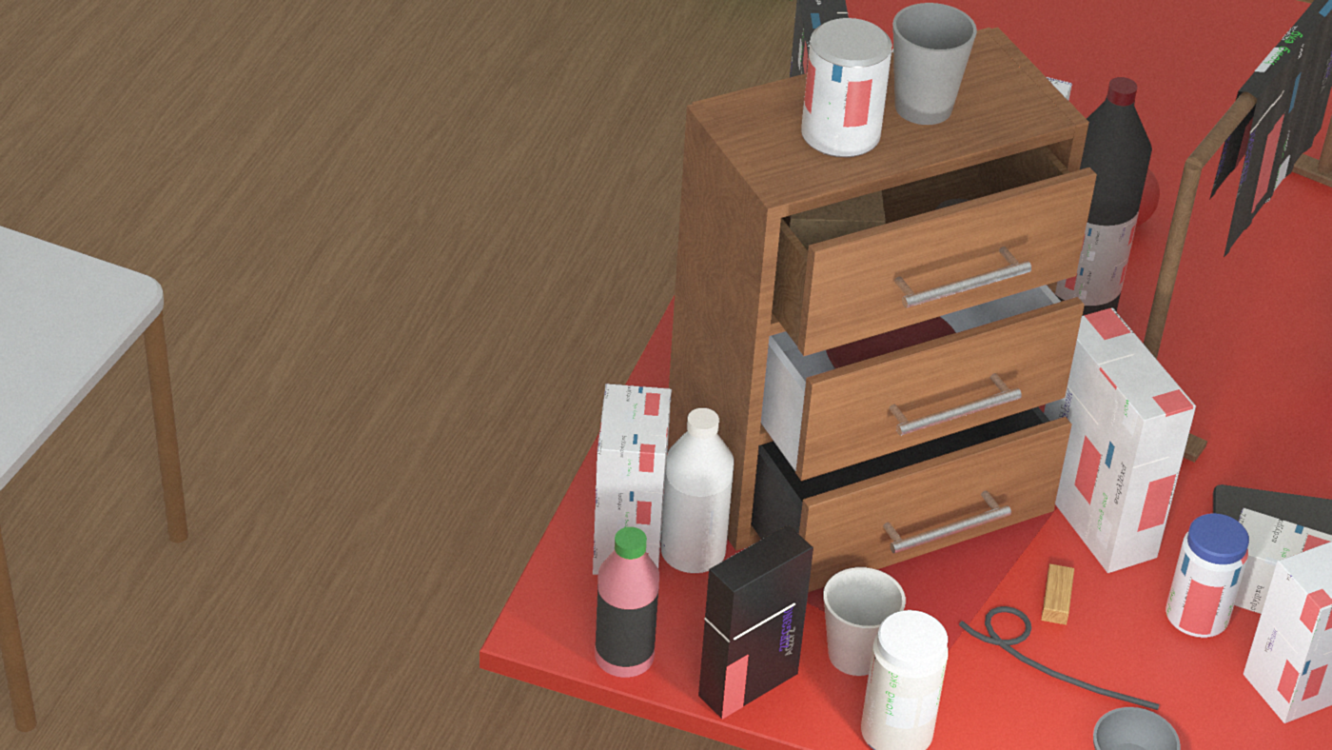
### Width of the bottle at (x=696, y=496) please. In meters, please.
About 0.06 meters.

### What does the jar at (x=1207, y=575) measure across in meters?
About 0.06 meters.

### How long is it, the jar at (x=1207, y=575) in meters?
About 0.13 meters.

